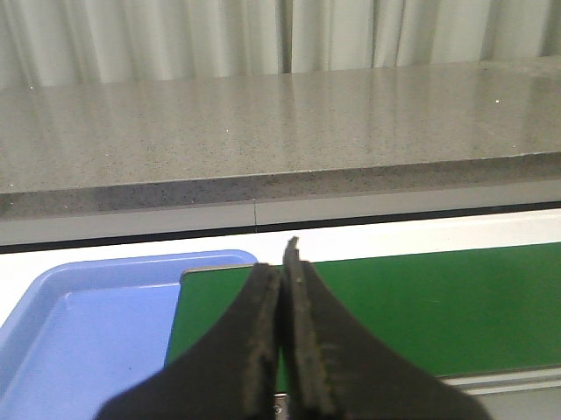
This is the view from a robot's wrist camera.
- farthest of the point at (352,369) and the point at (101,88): The point at (101,88)
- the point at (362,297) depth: 40 cm
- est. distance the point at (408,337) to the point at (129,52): 105 cm
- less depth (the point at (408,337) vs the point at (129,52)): The point at (408,337)
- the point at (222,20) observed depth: 108 cm
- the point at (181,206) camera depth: 60 cm
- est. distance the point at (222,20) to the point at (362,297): 89 cm
